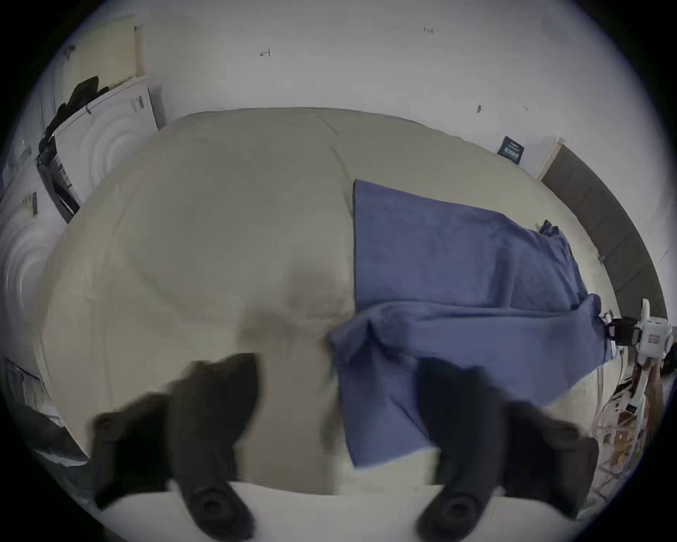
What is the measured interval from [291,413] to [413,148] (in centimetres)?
57.9

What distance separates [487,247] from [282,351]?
300 mm

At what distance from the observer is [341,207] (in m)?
0.256

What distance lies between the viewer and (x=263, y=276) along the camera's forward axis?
7.55 inches

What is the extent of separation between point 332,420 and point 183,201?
353 millimetres

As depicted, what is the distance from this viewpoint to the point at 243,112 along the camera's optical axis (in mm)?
580

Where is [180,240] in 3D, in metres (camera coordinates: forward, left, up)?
(0.205, 0.205, 0.041)

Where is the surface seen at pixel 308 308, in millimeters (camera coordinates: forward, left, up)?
(180, 27, -33)

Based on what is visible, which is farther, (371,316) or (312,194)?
(312,194)

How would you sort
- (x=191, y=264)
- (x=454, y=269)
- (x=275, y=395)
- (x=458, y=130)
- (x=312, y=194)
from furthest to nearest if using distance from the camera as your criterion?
(x=458, y=130) → (x=312, y=194) → (x=454, y=269) → (x=191, y=264) → (x=275, y=395)

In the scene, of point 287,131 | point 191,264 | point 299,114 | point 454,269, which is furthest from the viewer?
point 299,114

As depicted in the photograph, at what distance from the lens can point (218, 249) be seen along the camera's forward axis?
0.203 meters

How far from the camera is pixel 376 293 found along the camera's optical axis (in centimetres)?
19.2

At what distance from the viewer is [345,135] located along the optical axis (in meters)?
0.424

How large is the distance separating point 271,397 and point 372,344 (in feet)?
0.311

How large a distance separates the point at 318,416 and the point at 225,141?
1.825 feet

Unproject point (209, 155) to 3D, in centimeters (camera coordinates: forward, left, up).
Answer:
(32.9, 28.3, 25.5)

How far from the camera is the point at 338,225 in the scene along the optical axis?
0.238 meters

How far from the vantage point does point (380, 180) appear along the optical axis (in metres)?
0.307

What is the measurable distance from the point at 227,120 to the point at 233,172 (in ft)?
1.463

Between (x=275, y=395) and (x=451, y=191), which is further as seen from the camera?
(x=451, y=191)

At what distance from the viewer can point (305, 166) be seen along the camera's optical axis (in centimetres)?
30.9

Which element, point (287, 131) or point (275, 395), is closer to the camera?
point (275, 395)
